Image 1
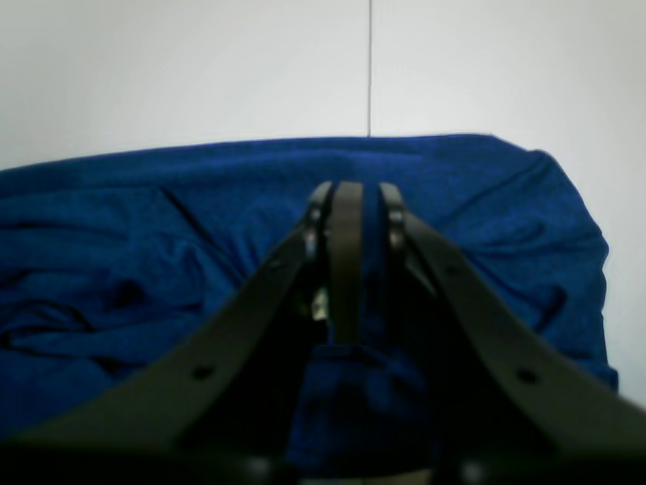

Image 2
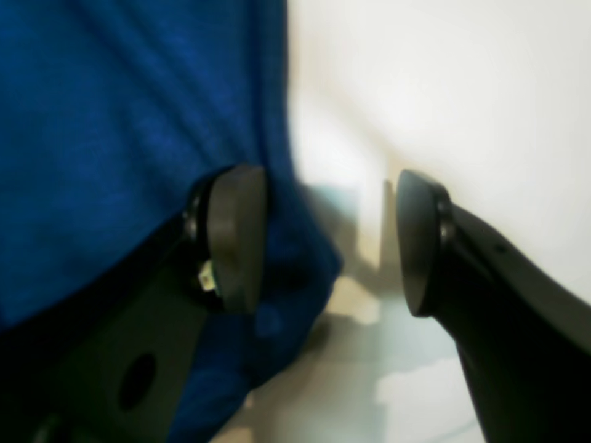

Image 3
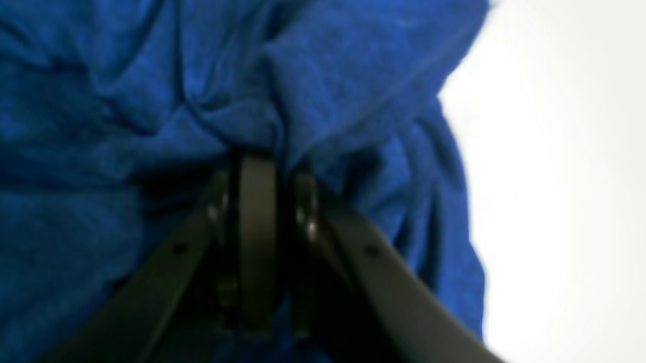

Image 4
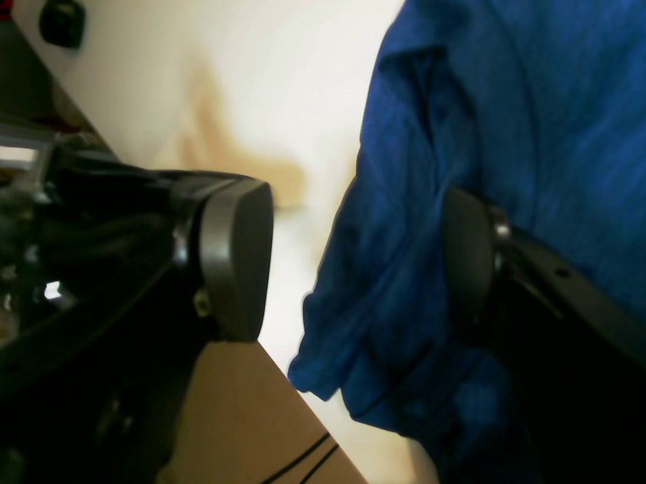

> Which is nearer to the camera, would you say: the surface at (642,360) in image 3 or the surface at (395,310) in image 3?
surface at (395,310) in image 3
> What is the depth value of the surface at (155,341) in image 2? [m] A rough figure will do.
0.07
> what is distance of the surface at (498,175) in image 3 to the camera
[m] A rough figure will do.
0.18
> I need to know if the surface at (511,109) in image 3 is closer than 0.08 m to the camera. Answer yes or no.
no
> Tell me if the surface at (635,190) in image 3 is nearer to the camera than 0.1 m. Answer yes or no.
no
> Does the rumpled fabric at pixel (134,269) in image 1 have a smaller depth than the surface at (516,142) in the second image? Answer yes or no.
no
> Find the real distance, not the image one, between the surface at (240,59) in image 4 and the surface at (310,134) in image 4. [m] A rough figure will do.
0.09
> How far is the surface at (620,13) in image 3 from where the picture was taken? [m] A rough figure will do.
0.18
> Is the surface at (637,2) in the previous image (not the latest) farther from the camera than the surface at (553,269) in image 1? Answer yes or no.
yes
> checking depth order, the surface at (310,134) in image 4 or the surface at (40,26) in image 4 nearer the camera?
surface at (310,134) in image 4
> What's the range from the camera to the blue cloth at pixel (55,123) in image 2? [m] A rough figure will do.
0.12
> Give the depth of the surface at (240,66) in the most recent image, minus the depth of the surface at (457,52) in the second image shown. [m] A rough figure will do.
0.14
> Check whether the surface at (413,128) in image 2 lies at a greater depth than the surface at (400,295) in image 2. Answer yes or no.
no
